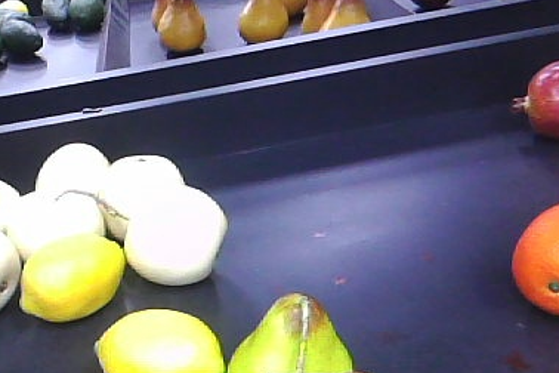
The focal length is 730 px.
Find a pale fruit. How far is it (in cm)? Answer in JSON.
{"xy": [157, 345], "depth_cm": 45.9}
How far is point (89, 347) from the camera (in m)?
0.560
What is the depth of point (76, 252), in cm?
57.3
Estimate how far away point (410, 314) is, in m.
0.536
